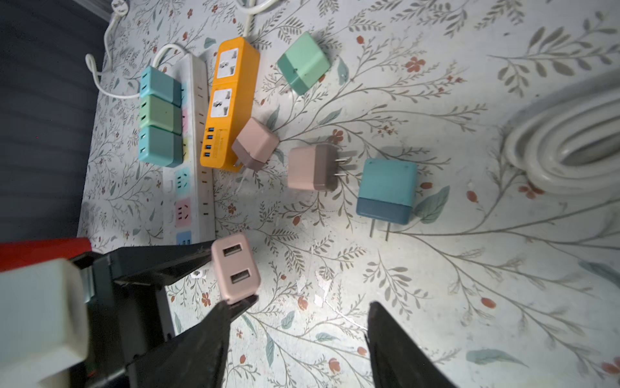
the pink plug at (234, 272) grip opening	2.6 centimeters.
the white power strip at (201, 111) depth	32.7 centimeters.
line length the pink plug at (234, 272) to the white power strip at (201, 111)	26.3 centimeters.
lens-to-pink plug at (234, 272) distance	14.8 centimeters.
